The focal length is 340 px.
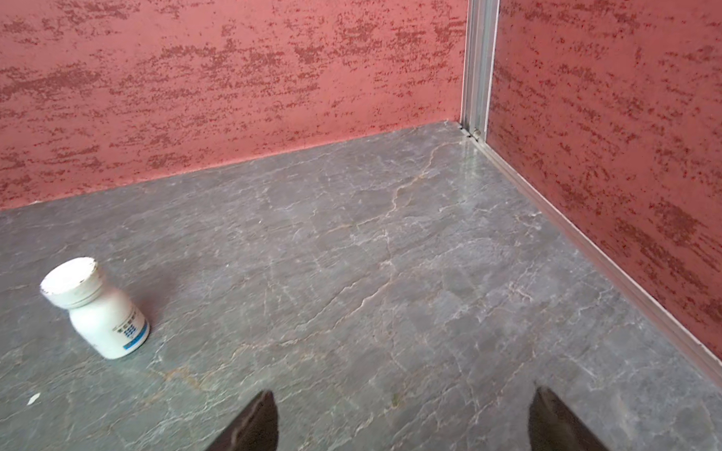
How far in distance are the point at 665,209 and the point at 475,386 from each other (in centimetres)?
22.9

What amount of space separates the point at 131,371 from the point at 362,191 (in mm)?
261

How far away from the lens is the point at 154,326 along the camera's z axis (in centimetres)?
30.9

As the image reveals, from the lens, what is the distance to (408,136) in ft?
1.640

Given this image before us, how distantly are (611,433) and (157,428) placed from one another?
0.289 m

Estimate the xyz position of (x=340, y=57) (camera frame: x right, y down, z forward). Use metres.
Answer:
(-0.026, -0.216, 0.471)

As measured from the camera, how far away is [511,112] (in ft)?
1.545

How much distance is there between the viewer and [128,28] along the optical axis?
0.411 m

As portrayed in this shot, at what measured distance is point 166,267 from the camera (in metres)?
0.360

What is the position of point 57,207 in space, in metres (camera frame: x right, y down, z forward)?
(-0.371, -0.022, 0.466)

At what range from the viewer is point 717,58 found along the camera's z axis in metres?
0.212

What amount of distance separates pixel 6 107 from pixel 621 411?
0.659 metres

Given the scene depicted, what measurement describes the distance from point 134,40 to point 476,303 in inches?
18.14

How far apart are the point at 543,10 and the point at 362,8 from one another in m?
0.222

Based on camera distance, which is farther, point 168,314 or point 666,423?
point 168,314

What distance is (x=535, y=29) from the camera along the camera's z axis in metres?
0.385

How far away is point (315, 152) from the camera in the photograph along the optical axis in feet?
1.624

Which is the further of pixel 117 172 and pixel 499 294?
pixel 117 172

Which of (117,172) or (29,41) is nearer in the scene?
(29,41)

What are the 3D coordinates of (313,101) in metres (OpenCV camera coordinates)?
(-0.065, -0.168, 0.500)

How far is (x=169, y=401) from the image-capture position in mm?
257

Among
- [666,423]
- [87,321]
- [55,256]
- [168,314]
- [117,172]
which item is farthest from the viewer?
[117,172]

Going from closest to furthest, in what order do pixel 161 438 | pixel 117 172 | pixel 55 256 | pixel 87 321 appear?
pixel 161 438 → pixel 87 321 → pixel 55 256 → pixel 117 172
